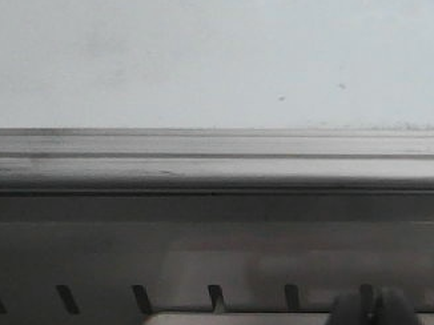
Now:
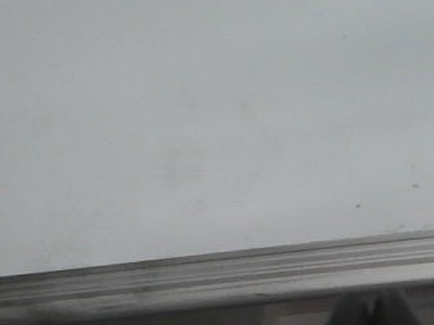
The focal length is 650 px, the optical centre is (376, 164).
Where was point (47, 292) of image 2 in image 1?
out of view
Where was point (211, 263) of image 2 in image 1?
[118, 137]
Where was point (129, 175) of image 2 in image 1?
[47, 42]
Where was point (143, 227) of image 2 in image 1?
[51, 95]
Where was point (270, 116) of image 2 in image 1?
[206, 4]
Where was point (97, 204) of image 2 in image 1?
[7, 67]
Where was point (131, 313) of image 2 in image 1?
[21, 179]
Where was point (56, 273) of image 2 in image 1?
out of view
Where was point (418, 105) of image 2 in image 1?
[355, 13]
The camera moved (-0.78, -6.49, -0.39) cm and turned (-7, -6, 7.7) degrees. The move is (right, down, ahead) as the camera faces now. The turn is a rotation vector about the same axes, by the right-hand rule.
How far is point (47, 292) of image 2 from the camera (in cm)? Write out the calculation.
In image 1: out of view, so can't triangulate
Estimated depth: about 25.2 cm
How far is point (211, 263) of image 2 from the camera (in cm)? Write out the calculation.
In image 1: (118, 137)
Lens distortion: small
Without the rotation = (118, 137) rotated by (7, 6, -7.7) degrees = (185, 89)
Shift in y = 89 - 263 = -174 px
Pixels from centre = 89 - 164 = -75 px
Depth = (focal length * move down - pixels from centre * move ahead) / shift = (650 * (-6.49) - (-75) * (-0.39)) / (-174) = (-4218.5 - 29.25) / (-174) = -4247.75 / (-174) = 24.4 cm
